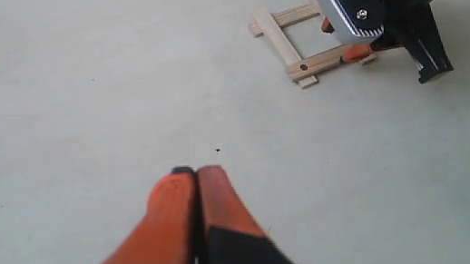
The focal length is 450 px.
Relative to my fingers, the wooden stick seen at <282, 44> is on my right.
Depth-wise, along the approach, the wooden stick seen at <282, 44> lies in front of the fingers by 38.5cm.
